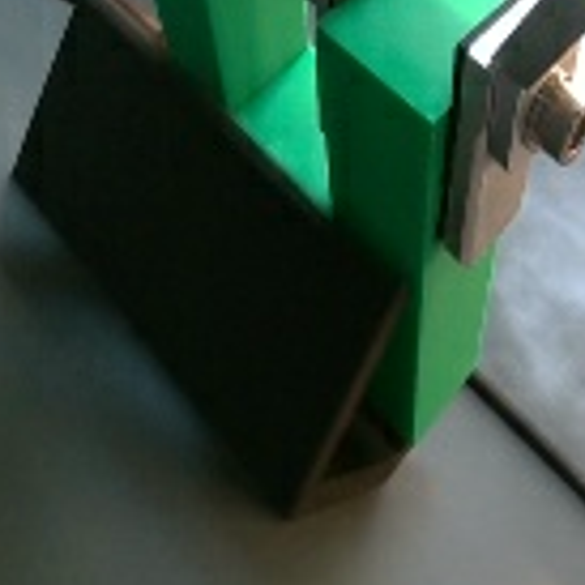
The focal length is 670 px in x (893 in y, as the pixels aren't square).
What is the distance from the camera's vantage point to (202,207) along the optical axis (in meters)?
0.171

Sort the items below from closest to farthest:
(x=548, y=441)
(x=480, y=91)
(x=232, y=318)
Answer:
(x=480, y=91), (x=232, y=318), (x=548, y=441)

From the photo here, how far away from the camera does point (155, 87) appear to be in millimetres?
181

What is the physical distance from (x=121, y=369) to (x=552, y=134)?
10.6cm

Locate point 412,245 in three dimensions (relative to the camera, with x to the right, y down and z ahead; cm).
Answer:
(2.5, -0.7, 13.7)

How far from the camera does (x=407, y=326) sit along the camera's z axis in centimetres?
15.5

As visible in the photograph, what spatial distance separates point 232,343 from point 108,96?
66 millimetres

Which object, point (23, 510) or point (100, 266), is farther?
point (100, 266)

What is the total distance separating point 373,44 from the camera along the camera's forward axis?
0.123 metres

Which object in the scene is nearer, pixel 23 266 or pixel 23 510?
pixel 23 510

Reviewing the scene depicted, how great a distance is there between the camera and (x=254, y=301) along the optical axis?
0.529ft

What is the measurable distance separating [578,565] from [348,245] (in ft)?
0.551

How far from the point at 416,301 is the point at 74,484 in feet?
0.244

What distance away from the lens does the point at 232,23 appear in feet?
0.559

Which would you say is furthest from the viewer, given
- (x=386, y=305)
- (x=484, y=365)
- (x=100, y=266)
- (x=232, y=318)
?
(x=484, y=365)

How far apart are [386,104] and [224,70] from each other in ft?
0.218

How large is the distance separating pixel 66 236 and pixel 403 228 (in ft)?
0.341

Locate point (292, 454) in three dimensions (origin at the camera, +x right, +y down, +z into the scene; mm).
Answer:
(0, 28, 154)

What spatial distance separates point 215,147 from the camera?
0.169 meters

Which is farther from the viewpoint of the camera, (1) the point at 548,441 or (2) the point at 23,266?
(1) the point at 548,441

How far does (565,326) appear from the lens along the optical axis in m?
0.378

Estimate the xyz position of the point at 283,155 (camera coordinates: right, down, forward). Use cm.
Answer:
(-0.2, -2.6, 17.4)

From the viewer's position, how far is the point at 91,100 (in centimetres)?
19.3
